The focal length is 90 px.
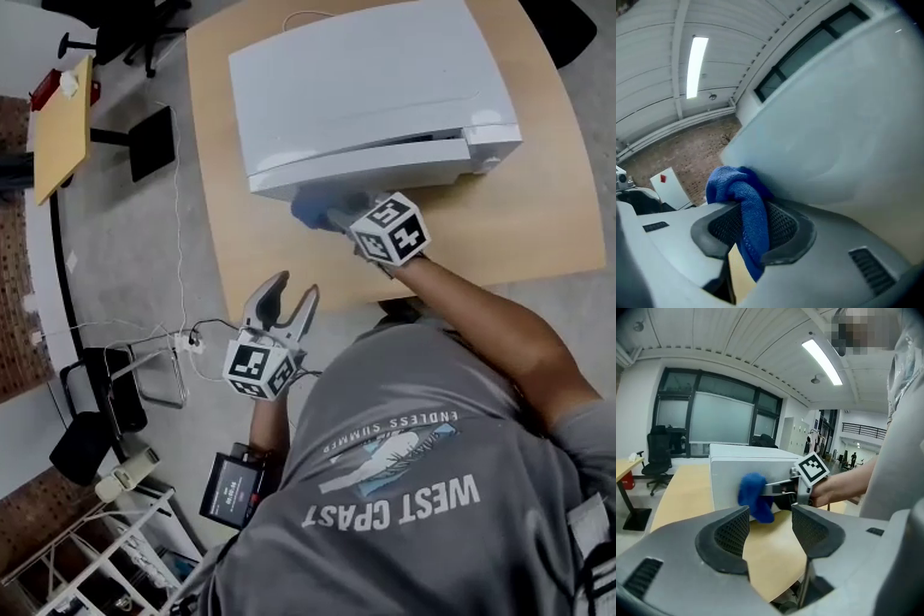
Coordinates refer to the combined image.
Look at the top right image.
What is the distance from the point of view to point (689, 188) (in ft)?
5.841

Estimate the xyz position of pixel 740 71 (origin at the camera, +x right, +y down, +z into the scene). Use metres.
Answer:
(-0.711, -2.239, 1.850)

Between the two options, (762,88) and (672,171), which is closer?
(672,171)

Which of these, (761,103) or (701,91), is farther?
(761,103)

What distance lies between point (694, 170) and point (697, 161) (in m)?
0.286

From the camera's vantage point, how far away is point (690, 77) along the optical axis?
2.944 ft

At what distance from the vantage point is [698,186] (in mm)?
1969

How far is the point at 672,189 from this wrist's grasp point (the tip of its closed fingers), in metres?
2.294

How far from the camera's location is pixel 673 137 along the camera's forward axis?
1701 mm

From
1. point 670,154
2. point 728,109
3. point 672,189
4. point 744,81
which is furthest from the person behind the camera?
point 728,109

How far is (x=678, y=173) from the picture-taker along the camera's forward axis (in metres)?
1.661

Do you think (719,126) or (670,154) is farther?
(719,126)

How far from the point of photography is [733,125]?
3068 millimetres

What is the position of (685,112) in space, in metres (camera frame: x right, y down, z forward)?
(-2.392, -1.217, 1.813)

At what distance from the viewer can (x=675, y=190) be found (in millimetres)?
1186

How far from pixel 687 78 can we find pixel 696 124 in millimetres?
1699

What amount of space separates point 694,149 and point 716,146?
66.8cm

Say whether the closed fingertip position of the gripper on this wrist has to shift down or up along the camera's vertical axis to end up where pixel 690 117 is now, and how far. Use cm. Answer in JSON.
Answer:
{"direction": "up", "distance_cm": 106.1}

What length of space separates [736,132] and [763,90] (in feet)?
5.587

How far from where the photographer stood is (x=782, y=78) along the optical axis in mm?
2051

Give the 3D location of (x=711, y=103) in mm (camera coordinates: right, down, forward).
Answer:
(-1820, -1650, 2304)

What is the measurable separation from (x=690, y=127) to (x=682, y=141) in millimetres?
524

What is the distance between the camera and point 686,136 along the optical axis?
77.61 inches

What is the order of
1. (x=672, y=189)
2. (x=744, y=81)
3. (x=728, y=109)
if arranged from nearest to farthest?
(x=672, y=189), (x=744, y=81), (x=728, y=109)

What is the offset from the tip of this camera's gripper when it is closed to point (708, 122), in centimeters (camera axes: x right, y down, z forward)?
(-197.8, -111.1, 238.3)

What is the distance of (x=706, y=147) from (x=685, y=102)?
1.431 m
